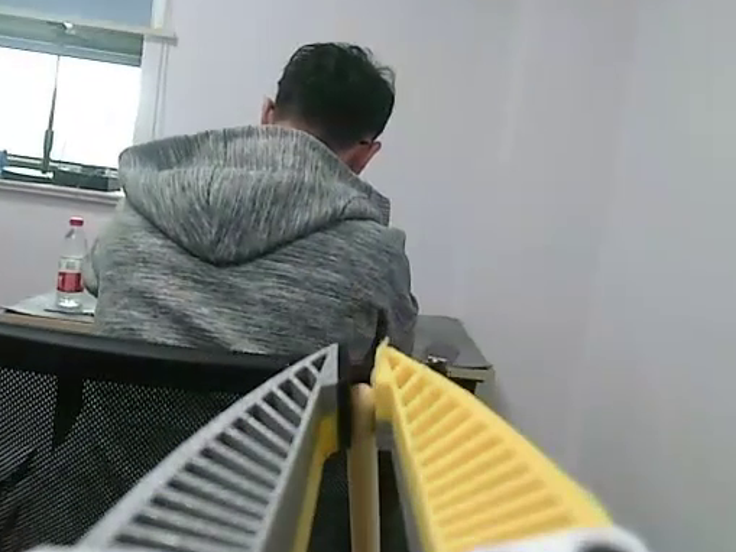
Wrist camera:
**Question:** Work out how far point (237, 103) is from the camera's viewpoint. Report lengths in feet. Number only.
**Answer:** 7.6

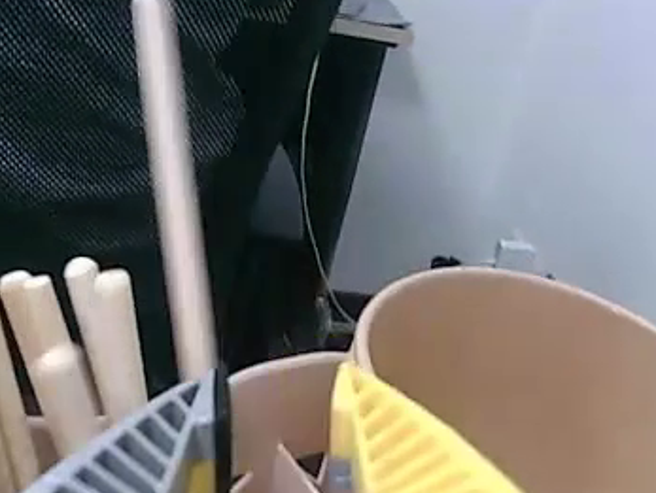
**Question:** Work out how far point (241, 193) is from the camera's viewpoint. Report lengths in feet. Number only.
**Answer:** 2.2

